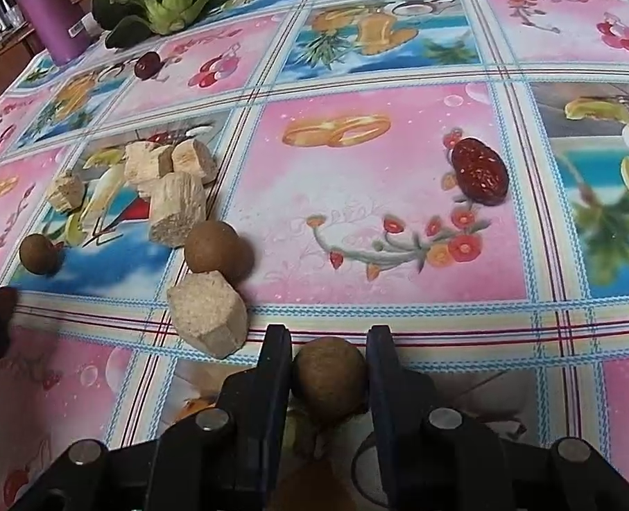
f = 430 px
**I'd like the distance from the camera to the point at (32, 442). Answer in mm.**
140

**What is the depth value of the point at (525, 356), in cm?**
11.6

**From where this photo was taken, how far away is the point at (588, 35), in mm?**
206

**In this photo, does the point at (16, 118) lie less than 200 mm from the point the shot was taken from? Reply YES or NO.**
NO

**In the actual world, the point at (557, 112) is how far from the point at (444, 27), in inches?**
4.5

